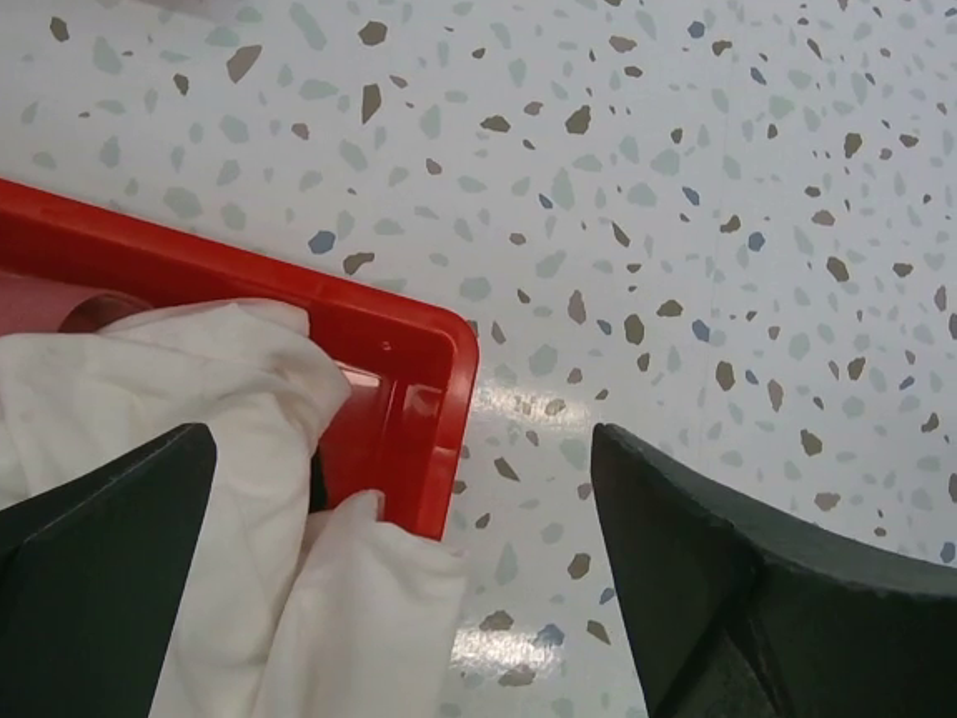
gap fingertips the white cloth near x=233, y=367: 13.2 centimeters
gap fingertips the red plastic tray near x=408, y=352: 16.1 centimeters
